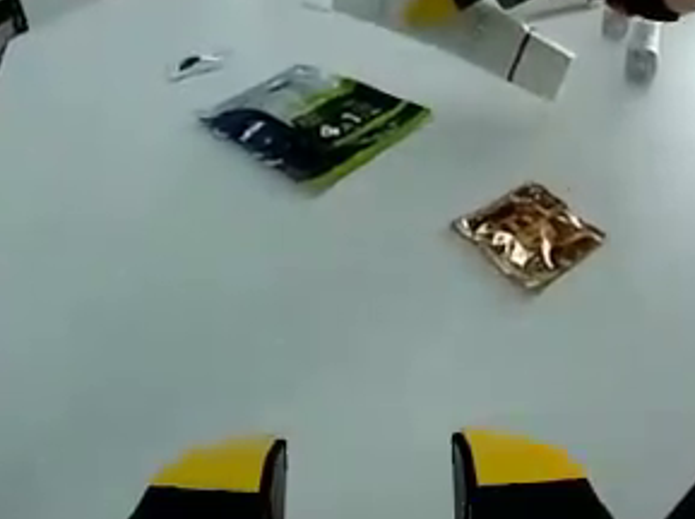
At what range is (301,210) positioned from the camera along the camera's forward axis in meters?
0.298

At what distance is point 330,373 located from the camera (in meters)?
0.219

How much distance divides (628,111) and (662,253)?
0.498 feet

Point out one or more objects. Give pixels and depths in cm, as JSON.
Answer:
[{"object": "small bottle", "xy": [640, 46], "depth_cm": 36.4}, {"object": "gold foil packet", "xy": [527, 234], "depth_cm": 25.8}]

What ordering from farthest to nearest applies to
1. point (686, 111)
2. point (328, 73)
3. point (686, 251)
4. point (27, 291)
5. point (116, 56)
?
point (116, 56), point (328, 73), point (686, 111), point (27, 291), point (686, 251)

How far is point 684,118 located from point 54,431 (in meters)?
0.458

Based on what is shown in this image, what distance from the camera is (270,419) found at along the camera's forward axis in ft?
0.678

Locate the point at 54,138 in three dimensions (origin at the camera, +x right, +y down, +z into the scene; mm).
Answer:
(-285, -110, 422)

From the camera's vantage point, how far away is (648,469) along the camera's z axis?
163mm

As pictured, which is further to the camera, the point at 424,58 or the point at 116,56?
the point at 116,56

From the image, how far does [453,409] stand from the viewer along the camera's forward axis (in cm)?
19.9

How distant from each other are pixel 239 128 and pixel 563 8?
0.392m

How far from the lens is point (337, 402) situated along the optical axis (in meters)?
0.208

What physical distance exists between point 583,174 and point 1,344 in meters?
0.369

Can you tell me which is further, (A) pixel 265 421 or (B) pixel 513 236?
(B) pixel 513 236

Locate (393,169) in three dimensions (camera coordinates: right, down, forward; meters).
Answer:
(0.029, -0.056, 0.315)

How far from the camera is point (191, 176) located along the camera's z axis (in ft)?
1.112

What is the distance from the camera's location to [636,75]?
370 millimetres
